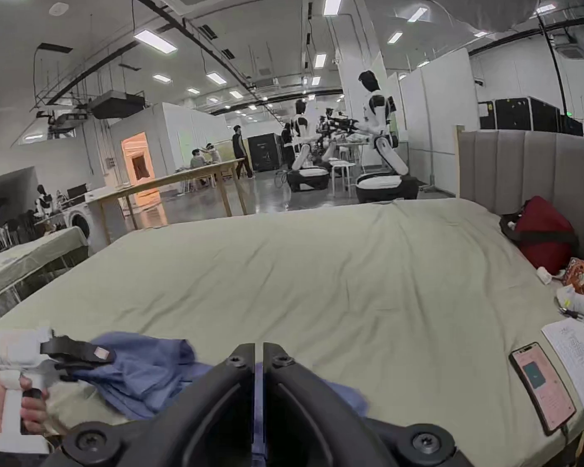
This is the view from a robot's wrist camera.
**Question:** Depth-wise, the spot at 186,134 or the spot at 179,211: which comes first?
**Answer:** spot at 179,211

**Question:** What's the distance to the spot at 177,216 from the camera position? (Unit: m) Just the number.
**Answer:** 4.1

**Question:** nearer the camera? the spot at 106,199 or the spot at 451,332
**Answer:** spot at 451,332

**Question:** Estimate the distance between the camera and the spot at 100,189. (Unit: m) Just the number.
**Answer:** 2.2

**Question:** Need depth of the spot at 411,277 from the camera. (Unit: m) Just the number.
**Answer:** 0.5

